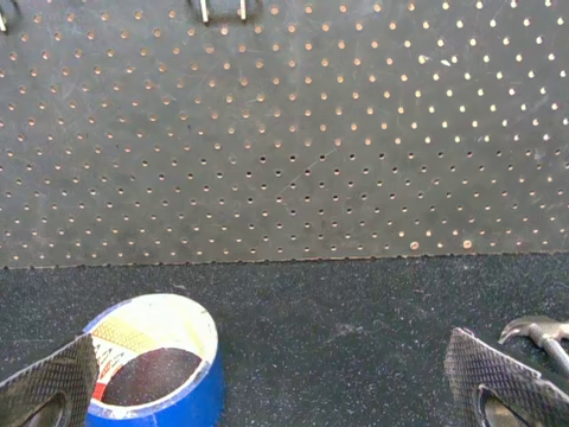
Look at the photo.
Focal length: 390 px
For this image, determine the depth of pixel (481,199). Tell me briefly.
Roughly 36.4 cm.
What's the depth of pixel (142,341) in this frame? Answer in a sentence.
Its depth is about 28.2 cm.
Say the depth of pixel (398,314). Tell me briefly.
Somewhere near 32.0 cm.
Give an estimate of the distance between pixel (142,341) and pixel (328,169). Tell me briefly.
Around 20.6 cm, point to point.
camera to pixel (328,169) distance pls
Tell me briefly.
Approximately 34.5 cm.
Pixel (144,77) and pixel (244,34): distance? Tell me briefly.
Approximately 8.8 cm.
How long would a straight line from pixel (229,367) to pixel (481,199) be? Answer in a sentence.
I'd say 26.8 cm.
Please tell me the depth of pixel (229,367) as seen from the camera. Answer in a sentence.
It's roughly 27.7 cm from the lens.
